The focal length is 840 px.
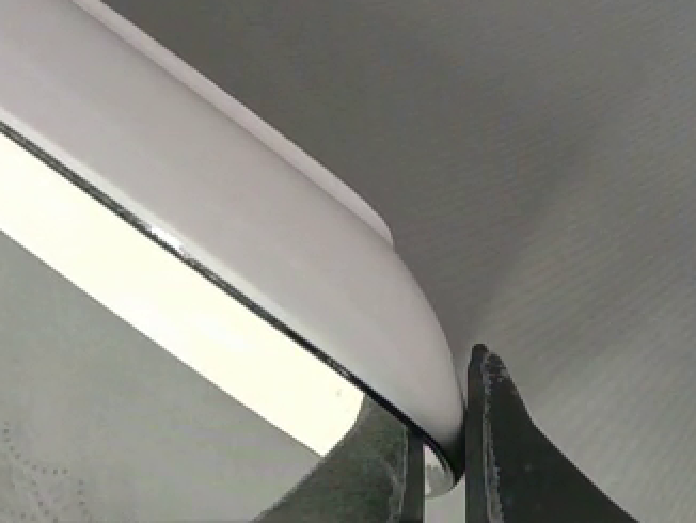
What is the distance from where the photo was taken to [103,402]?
270mm

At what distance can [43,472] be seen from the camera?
284mm

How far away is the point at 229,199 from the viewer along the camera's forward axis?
0.11 metres

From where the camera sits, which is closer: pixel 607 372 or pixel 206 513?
pixel 607 372

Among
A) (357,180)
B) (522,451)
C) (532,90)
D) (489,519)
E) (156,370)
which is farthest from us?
(156,370)

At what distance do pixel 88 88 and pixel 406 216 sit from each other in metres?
0.12

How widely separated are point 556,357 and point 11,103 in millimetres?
156

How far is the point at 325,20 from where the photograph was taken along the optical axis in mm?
217

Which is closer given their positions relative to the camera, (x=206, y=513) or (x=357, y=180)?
(x=357, y=180)

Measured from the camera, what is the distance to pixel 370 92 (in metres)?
0.22

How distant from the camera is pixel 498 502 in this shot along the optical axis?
0.265 ft

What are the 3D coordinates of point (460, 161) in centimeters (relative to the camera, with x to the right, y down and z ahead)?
(2.9, -2.6, 21.5)

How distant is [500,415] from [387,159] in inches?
4.84

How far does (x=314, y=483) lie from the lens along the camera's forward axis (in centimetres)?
9.1

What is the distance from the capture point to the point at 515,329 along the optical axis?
0.22 meters

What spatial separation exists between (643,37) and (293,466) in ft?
0.52

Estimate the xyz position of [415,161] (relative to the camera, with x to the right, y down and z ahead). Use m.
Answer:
(0.018, -0.026, 0.219)

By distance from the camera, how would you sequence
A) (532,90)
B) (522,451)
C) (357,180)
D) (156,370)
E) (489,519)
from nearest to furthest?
1. (489,519)
2. (522,451)
3. (532,90)
4. (357,180)
5. (156,370)

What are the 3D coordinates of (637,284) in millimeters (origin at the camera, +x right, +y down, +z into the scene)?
(75, 6, 210)

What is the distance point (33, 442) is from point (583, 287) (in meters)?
0.18

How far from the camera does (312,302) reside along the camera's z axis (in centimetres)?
11.1
